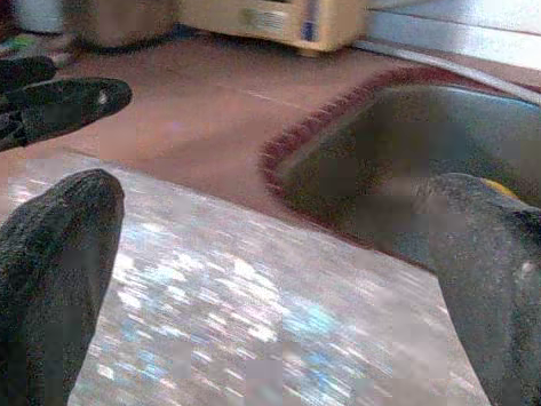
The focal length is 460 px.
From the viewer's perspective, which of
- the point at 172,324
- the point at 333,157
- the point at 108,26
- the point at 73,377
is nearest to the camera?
the point at 73,377

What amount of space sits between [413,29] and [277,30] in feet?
0.635

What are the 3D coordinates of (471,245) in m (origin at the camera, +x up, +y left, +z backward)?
(-0.007, -0.035, -0.083)

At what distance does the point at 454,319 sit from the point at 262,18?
0.473 metres

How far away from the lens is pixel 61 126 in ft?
0.882

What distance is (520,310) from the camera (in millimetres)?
70

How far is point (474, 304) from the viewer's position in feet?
0.273

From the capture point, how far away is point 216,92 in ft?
1.453

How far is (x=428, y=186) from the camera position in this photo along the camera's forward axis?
3.97 inches

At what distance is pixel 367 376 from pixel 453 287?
0.076 metres

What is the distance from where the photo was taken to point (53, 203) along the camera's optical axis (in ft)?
0.252

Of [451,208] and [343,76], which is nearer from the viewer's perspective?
[451,208]

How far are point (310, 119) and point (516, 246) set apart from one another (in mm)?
342

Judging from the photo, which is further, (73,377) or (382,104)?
(382,104)

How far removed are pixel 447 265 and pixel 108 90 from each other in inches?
10.68

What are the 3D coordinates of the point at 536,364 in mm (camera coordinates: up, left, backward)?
(-22, -37, -68)

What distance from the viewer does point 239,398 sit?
6.11 inches

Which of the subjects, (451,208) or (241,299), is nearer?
(451,208)

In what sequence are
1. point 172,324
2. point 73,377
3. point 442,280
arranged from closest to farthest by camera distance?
point 73,377 → point 442,280 → point 172,324

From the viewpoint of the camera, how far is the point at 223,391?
15.7cm

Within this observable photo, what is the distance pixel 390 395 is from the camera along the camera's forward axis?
0.493 feet

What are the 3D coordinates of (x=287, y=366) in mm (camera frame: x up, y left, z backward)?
(-55, -5, -161)
